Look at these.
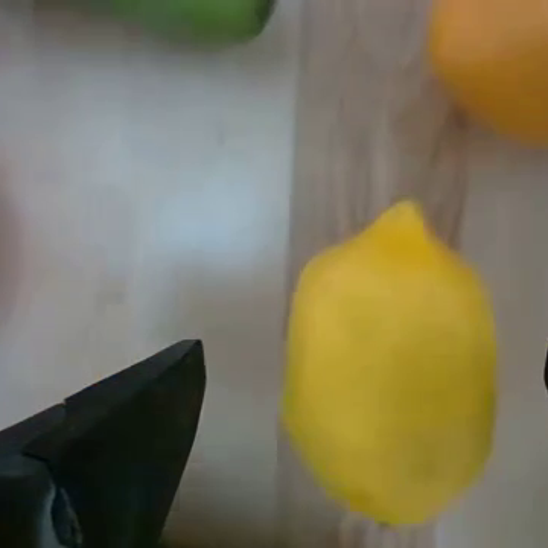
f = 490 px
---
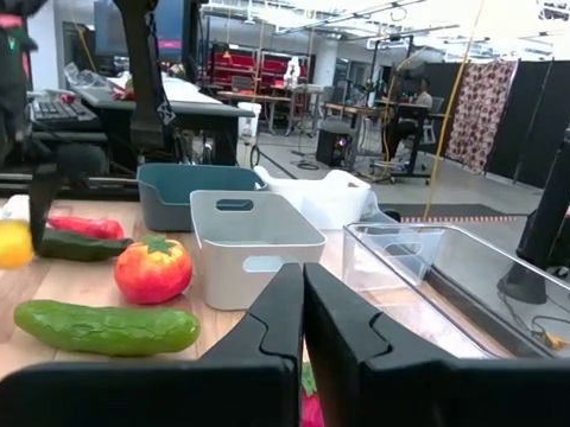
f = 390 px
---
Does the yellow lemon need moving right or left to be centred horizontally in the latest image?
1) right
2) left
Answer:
1)
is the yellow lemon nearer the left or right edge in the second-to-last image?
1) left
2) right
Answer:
2)
